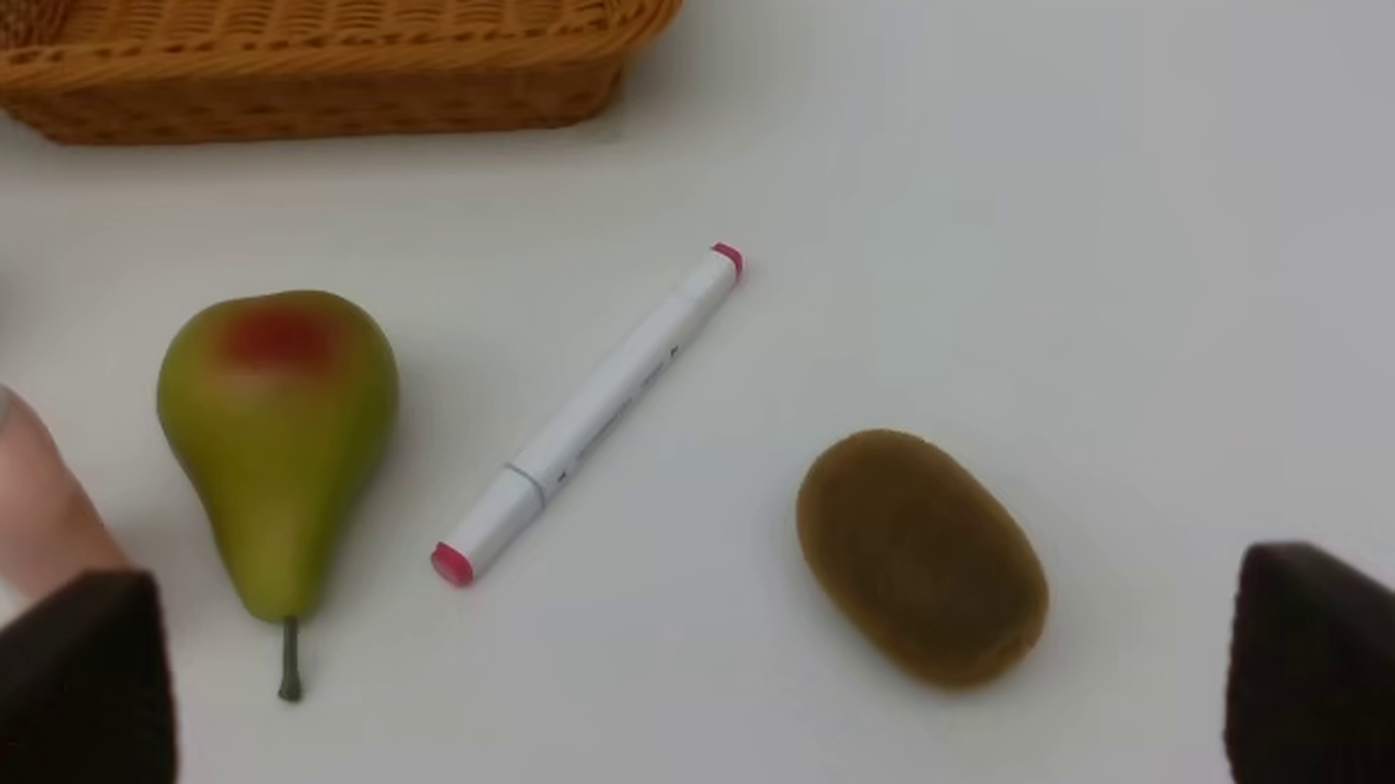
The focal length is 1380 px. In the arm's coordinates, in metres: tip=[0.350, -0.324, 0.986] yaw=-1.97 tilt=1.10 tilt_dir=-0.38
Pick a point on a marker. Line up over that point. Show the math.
Marker: at (589, 411)
Where the gripper would land: below the image
Gap right in the image ≈ -0.034 m
Gap up in the image ≈ 0.203 m
Image right, in the arm's axes = (cos(yaw), sin(yaw)) = (cos(-1.97), sin(-1.97)) = (-0.389, -0.921)
Image up, in the arm's axes = (-sin(yaw), cos(yaw)) = (0.921, -0.389)
Move = gap right × image right + gap up × image up = -0.034 × (-0.389, -0.921) + 0.203 × (0.921, -0.389) = (0.200, -0.048) m
Target = tip + move = (0.350, -0.324) + (0.200, -0.048) = (0.550, -0.372) m
Distance to move = √(0.200² + (-0.048)²) = 0.206 m
Already lined up (within 0.02 m)? 0.206 ≥ 0.02, so no
